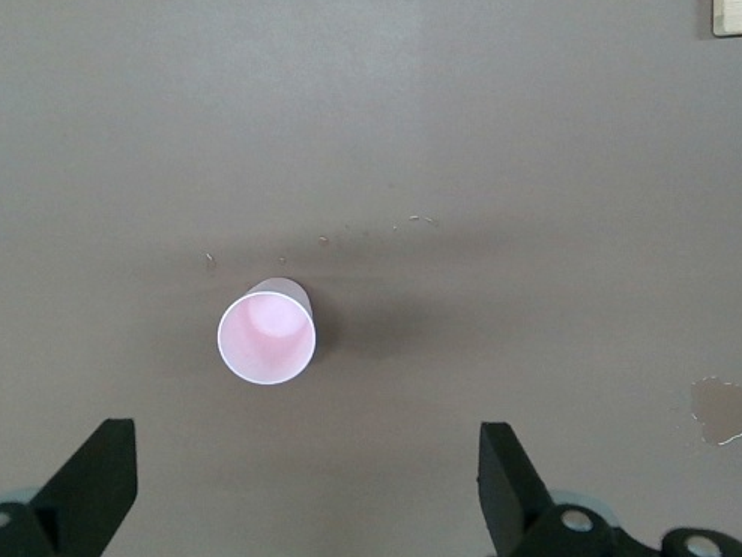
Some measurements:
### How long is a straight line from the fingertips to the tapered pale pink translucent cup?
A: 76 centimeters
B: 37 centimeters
B: 37 centimeters

